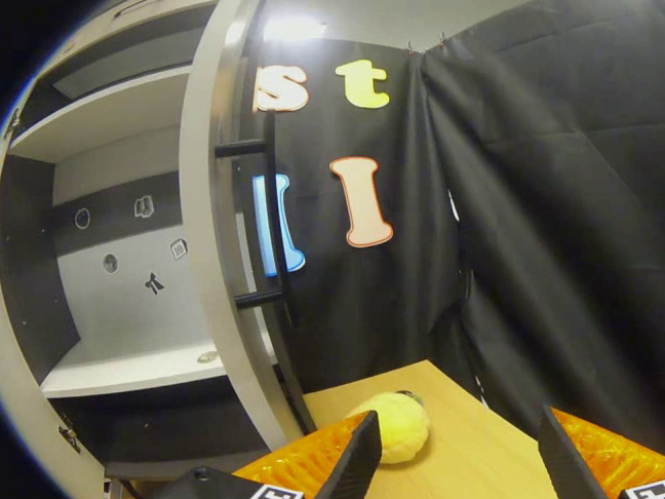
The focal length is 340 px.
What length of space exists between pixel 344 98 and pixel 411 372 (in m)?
1.005

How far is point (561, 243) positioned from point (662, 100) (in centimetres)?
45.8

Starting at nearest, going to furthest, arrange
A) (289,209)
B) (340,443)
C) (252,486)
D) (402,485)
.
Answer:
1. (252,486)
2. (340,443)
3. (402,485)
4. (289,209)

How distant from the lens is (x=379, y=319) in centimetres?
93.6

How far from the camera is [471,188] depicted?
0.894 m

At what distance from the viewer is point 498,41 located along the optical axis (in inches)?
28.94

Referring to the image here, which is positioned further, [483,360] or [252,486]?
[483,360]

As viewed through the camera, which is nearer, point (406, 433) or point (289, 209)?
point (406, 433)

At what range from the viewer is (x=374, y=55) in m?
1.104

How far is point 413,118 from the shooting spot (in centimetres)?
109.0

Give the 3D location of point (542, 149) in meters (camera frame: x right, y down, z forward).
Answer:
(0.477, -0.294, 0.634)

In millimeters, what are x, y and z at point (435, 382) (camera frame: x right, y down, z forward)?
(249, 394, 753)

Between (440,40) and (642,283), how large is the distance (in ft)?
4.231

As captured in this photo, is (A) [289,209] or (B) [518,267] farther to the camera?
(A) [289,209]

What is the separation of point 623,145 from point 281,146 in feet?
2.791

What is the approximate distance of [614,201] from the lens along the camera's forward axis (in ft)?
1.536

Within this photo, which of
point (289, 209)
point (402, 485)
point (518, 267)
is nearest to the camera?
point (402, 485)

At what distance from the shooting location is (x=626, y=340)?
1.472 ft

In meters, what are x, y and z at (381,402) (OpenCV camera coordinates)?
(0.074, 0.331, 0.560)

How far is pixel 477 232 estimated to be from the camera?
34.67 inches

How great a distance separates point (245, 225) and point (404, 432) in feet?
1.518

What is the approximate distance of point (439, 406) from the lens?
2.114 feet

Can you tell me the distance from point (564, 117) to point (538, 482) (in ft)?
2.882
